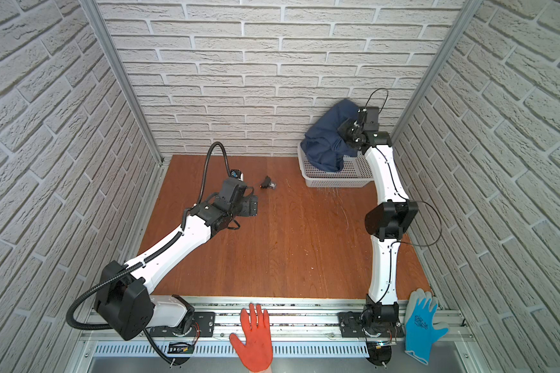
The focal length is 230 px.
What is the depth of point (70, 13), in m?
0.678
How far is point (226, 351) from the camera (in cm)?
71.4
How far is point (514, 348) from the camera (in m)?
0.620
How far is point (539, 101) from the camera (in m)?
0.559
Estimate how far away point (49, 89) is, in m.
0.599
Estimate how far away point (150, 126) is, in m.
1.114
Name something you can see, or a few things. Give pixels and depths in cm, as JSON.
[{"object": "small black electronics box", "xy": [174, 347], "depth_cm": 73.7}, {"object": "blue work glove", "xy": [420, 333], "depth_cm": 74.4}, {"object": "red work glove", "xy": [257, 352], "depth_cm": 70.2}, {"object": "small black clip object", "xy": [267, 183], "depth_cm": 112.3}]
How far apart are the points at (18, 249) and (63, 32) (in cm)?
58.2
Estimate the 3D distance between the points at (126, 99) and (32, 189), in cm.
54.9
